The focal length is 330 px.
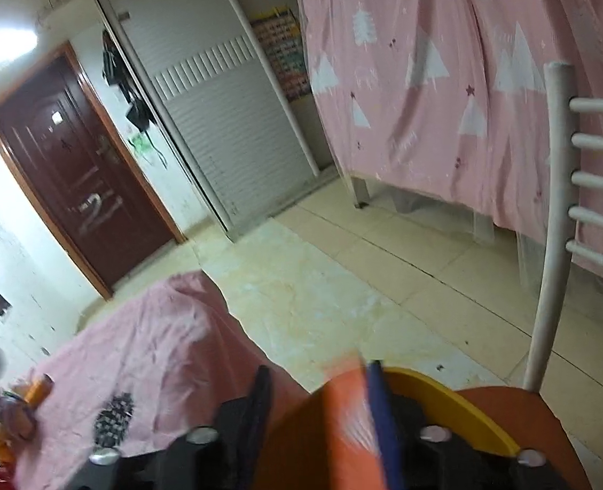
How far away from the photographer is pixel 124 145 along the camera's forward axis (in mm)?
2186

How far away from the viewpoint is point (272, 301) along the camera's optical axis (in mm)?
1518

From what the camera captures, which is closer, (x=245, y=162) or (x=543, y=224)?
(x=543, y=224)

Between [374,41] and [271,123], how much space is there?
3.504ft

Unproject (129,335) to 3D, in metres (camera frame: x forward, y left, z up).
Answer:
(0.278, 0.168, -0.082)

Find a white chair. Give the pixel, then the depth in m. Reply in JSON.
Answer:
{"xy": [560, 195], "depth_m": 0.240}

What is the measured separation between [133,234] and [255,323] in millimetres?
1623

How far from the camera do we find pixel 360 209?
188.5 cm

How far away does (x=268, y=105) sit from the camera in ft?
6.639

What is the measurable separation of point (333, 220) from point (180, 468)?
6.076ft

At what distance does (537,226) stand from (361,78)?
92.1cm

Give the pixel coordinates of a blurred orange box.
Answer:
(353, 447)

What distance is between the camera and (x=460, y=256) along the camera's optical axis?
4.083 feet

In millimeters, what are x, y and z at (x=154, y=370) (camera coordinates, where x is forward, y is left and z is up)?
(215, 112, -90)

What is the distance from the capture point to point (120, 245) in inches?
95.78

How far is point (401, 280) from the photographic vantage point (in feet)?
4.211

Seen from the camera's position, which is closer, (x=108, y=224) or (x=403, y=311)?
(x=403, y=311)

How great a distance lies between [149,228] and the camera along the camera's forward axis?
250.7 centimetres

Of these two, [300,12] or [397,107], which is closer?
[397,107]
